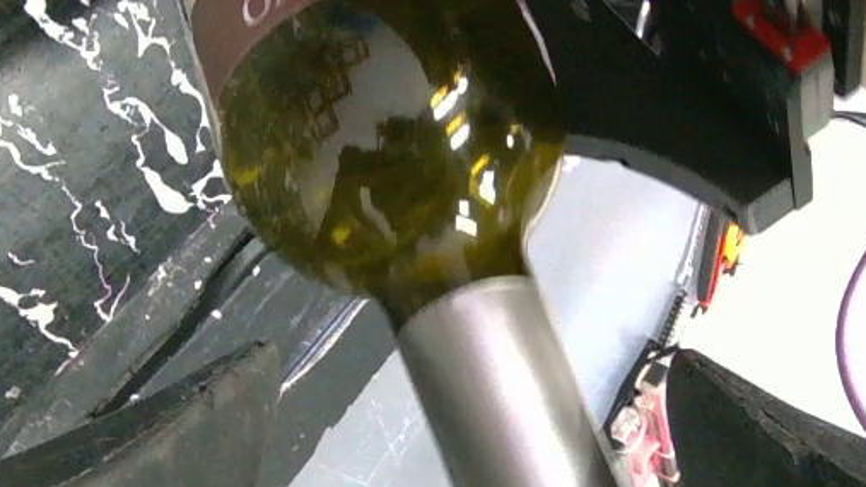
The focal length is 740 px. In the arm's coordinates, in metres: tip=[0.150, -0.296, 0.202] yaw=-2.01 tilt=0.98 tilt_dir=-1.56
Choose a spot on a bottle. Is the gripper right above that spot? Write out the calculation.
Bottle: pixel (369, 50)
Spot straight below the gripper: (26, 155)
Error right in the picture ≈ -0.001 m
Error up in the picture ≈ 0.058 m
Picture right, in the arm's axes = (cos(yaw), sin(yaw)) = (cos(-2.01), sin(-2.01)) = (-0.425, -0.905)
Picture up, in the arm's axes = (-sin(yaw), cos(yaw)) = (0.905, -0.425)
Move = error right × picture right + error up × picture up = -0.001 × (-0.425, -0.905) + 0.058 × (0.905, -0.425) = (0.053, -0.024) m
Target = tip + move = (0.150, -0.296) + (0.053, -0.024) = (0.203, -0.320) m
Distance to move = √(0.053² + (-0.024)²) = 0.058 m
Lined up (within 0.02 m)? 0.058 ≥ 0.02, so no
